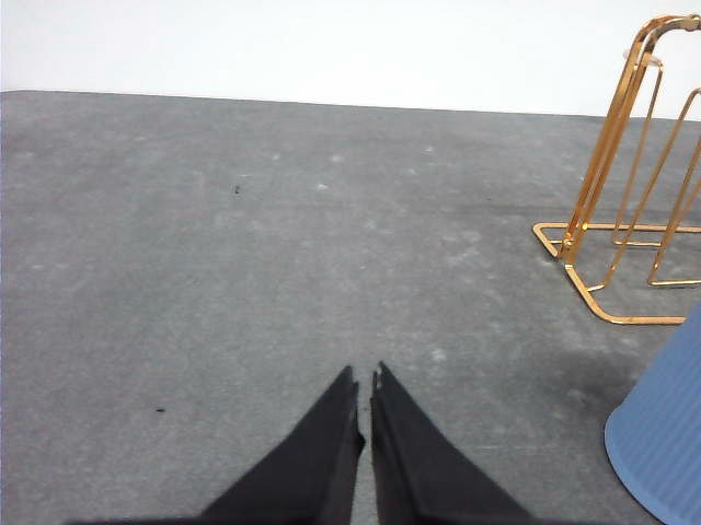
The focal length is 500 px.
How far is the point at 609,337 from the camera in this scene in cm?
31.7

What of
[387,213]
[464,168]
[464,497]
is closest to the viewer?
[464,497]

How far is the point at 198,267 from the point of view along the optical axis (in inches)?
13.70

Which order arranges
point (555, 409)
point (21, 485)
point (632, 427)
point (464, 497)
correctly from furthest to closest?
1. point (555, 409)
2. point (632, 427)
3. point (21, 485)
4. point (464, 497)

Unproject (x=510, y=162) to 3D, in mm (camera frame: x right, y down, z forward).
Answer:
(164, -112, 558)

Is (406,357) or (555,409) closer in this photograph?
(555,409)

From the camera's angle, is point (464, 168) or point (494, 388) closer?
point (494, 388)

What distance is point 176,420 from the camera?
0.241m

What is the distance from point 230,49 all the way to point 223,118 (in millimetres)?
101

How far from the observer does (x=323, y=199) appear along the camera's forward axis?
1.478ft

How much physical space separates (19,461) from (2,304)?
12.4cm

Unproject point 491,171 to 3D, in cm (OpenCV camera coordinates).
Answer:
(13.5, -9.7, 53.2)

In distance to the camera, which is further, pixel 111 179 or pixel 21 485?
pixel 111 179

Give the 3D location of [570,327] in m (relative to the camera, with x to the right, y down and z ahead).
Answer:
(0.133, 0.043, 0.323)

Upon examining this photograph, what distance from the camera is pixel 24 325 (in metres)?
0.289

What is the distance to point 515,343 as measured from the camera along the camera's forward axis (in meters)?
0.306

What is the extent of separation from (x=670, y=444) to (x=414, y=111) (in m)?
0.569

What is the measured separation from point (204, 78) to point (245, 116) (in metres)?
0.092

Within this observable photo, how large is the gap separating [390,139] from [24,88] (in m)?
0.483

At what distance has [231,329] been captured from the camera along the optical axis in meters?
0.298

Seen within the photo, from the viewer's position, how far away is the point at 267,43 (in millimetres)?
642

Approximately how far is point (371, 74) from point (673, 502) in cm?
59.4

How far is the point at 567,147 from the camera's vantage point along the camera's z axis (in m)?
0.614
